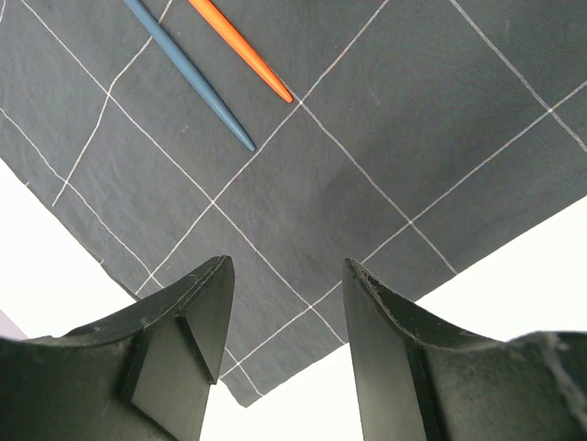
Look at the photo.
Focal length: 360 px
Q: How far off is the surface at (89, 276) from the surface at (420, 248)? Use inches.
A: The distance from the surface at (420, 248) to the surface at (89, 276) is 10.6 in.
Q: How far off is the surface at (63, 294) from the surface at (100, 226)? Use inches.
A: The distance from the surface at (100, 226) to the surface at (63, 294) is 3.8 in.
Q: How far off is the surface at (548, 152) from the surface at (127, 161)? Use inches.
A: The distance from the surface at (127, 161) to the surface at (548, 152) is 10.1 in.
